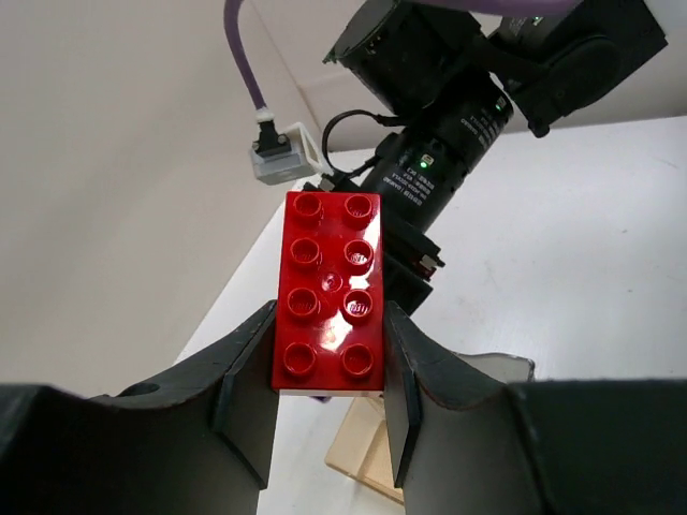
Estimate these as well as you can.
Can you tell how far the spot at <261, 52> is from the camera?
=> 80.3 cm
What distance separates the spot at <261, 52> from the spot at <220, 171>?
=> 25.8 cm
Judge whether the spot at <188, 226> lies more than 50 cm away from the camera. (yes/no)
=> Yes
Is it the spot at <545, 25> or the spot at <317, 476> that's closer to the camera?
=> The spot at <545, 25>
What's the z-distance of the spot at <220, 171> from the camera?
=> 74.2 cm
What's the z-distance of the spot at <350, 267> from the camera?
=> 12.8 cm
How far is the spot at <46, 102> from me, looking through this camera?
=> 51.7 cm
